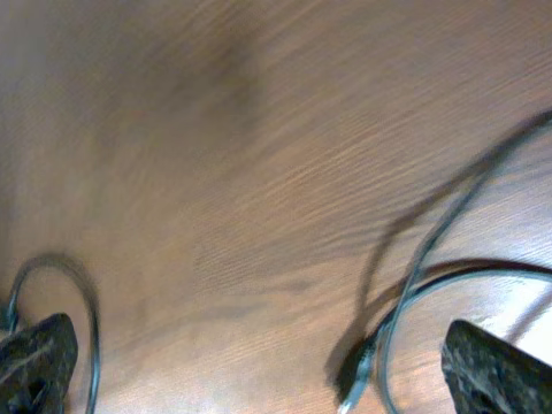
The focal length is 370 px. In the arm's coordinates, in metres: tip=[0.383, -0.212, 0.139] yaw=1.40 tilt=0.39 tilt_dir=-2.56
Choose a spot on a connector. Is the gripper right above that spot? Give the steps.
Connector: at (354, 373)
Where the gripper would land: (329, 227)
Offset right in the picture ≈ 0.019 m
Offset up in the picture ≈ -0.098 m
Picture right, in the arm's axes = (cos(yaw), sin(yaw)) = (cos(1.40), sin(1.40)) = (0.170, 0.985)
Picture up, in the arm's axes = (-sin(yaw), cos(yaw)) = (-0.985, 0.170)
Move = offset right × picture right + offset up × picture up = 0.019 × (0.170, 0.985) + (-0.098) × (-0.985, 0.170) = (0.100, 0.002) m
Target = tip + move = (0.383, -0.212) + (0.100, 0.002) = (0.483, -0.210) m
Distance to move = √(0.100² + 0.002²) = 0.100 m
Lined up (within 0.02 m)? 0.100 ≥ 0.02, so no
